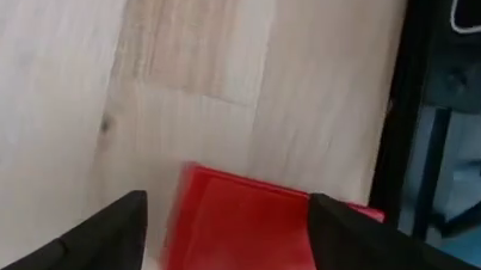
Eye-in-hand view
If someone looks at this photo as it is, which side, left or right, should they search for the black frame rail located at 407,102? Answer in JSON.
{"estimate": "right"}
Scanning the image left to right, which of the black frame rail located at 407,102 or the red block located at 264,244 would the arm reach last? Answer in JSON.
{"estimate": "the black frame rail"}
